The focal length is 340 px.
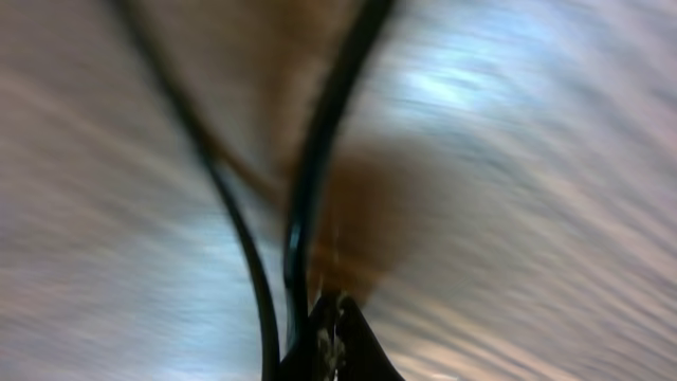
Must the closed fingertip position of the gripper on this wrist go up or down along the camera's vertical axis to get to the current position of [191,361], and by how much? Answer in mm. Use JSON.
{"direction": "down", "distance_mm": 19}

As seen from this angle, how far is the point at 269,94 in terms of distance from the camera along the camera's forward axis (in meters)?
0.070

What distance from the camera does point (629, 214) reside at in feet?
0.269

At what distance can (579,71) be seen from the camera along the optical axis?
6.7 cm

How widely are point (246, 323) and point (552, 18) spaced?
102 millimetres

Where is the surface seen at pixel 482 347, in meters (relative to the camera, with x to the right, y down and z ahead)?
(0.044, 0.047, 0.104)

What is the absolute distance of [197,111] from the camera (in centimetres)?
7.1

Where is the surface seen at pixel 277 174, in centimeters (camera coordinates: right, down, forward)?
(-1.4, -0.4, 7.7)

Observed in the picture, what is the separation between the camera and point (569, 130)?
0.239ft

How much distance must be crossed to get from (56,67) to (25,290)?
0.065m

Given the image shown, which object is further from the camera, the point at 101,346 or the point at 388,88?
the point at 101,346

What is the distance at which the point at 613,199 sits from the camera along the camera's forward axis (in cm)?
8.0

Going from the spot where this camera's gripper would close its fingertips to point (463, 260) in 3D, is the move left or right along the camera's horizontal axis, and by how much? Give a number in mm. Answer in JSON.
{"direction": "right", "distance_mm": 33}

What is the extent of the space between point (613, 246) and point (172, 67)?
0.111 metres

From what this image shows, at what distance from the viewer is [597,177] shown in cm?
7.8

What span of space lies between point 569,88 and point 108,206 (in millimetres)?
106

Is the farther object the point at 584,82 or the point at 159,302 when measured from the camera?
the point at 159,302

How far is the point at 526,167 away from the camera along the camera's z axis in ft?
0.252

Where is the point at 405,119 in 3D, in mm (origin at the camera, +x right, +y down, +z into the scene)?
(14, -15, 72)

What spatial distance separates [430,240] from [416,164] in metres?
0.021

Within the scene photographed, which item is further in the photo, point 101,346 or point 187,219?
point 101,346

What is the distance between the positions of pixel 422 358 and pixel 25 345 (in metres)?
0.121

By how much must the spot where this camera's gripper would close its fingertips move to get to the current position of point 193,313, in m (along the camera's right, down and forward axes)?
(-0.041, 0.001, 0.002)

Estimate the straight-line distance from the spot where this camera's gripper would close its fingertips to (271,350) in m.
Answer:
0.025

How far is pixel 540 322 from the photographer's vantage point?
99mm
